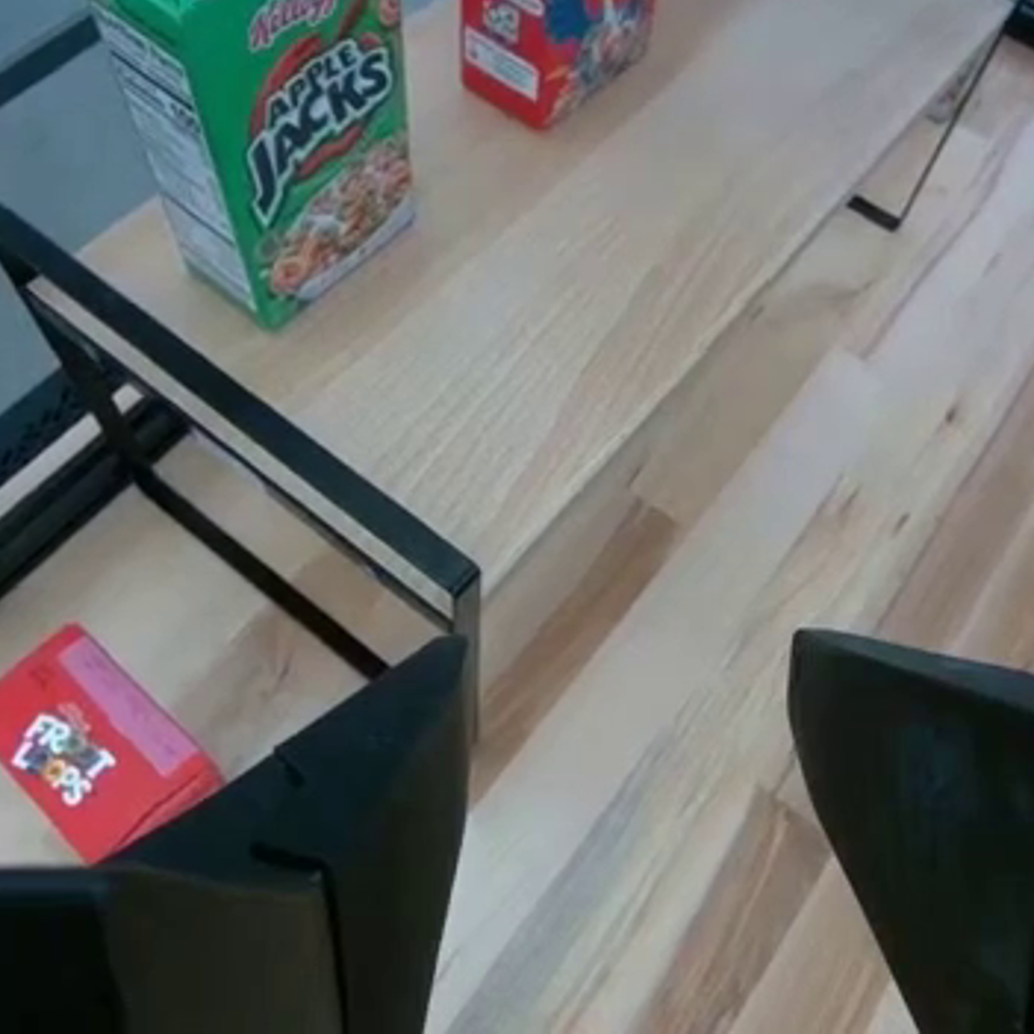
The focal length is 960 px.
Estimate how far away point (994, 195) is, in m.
0.60
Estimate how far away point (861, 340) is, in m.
0.53
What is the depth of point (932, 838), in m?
0.08
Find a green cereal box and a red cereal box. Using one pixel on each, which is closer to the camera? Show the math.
Green cereal box: at (254, 57), depth ≈ 24.5 cm
Red cereal box: at (110, 767), depth ≈ 27.9 cm
Compare the depths: 24.5 < 27.9
Closer to the camera: green cereal box
